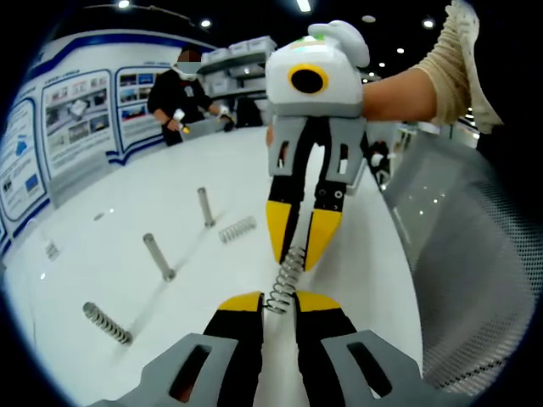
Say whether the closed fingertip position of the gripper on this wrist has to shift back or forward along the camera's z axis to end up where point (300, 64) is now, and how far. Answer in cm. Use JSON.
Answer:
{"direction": "back", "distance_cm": 2.7}

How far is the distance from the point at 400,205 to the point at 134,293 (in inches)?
16.91

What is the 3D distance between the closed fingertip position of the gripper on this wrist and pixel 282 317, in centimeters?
4.0

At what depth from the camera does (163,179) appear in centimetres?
45.8

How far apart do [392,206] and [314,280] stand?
243 millimetres

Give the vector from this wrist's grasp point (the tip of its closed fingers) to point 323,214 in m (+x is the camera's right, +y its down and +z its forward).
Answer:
(0.031, -0.053, 0.007)

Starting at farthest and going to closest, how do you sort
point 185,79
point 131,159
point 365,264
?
1. point 131,159
2. point 185,79
3. point 365,264

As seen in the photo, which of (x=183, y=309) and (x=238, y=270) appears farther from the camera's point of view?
(x=238, y=270)

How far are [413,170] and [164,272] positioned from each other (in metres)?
0.421

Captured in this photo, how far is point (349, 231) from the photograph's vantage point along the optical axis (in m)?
0.231

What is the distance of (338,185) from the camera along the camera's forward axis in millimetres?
124

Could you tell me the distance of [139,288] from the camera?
14.7 cm

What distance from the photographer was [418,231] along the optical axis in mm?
212

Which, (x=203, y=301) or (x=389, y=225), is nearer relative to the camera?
(x=203, y=301)

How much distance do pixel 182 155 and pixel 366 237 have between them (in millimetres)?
798

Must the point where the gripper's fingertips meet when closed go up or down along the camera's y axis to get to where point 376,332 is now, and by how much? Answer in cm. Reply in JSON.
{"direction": "down", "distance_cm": 4.8}

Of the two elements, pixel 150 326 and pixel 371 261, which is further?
pixel 371 261

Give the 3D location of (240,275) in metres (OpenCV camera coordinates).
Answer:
(-0.035, 0.070, 0.177)

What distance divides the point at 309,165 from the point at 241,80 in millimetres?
4427

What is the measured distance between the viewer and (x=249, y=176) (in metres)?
0.417

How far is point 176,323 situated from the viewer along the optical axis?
0.121 m

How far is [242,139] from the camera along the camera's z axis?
95.4 cm

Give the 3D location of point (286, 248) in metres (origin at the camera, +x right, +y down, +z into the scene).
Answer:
(0.009, 0.032, 0.137)

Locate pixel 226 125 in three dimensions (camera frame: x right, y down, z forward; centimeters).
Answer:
(-41.7, -70.6, 140.5)

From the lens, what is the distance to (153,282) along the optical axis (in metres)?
0.158

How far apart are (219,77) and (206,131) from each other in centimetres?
220.9

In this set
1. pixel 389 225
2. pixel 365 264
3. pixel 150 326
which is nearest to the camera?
pixel 150 326
